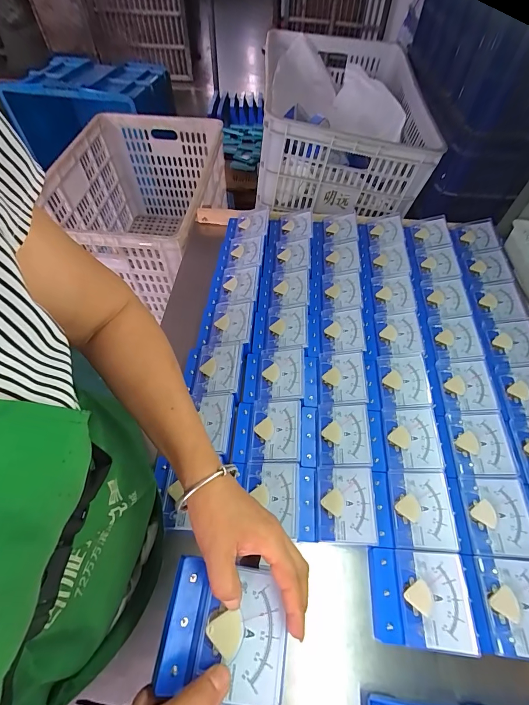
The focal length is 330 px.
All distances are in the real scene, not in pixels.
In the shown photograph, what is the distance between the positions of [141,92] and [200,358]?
53.10 inches

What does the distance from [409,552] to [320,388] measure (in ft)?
0.768

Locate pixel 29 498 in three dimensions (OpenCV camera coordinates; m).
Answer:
(-0.118, 0.073, 0.166)

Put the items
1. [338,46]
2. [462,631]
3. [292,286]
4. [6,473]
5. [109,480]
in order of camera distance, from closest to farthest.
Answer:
[6,473] → [109,480] → [462,631] → [292,286] → [338,46]

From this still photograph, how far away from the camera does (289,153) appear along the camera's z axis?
755mm

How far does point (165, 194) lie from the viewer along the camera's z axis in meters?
1.235

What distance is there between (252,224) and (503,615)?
2.352ft

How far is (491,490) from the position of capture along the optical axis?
1.393 ft

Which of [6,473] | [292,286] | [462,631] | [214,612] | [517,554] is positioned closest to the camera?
[6,473]

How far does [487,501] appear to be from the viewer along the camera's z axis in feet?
1.372

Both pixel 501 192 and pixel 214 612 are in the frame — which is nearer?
pixel 214 612

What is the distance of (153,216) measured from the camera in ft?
4.298

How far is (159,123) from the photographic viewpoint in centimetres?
102.7

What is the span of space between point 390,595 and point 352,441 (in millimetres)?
174

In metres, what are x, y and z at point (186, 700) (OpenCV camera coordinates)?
(-0.053, 0.236, 0.225)

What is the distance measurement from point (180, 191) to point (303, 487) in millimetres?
1157

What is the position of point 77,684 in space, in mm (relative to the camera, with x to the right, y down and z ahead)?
(-160, 285, 285)

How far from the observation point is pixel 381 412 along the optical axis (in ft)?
1.618

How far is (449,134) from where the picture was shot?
70.1cm

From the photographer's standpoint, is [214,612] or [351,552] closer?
[214,612]

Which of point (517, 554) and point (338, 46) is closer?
point (517, 554)

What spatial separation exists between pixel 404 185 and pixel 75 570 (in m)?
0.917

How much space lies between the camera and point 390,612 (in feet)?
1.218
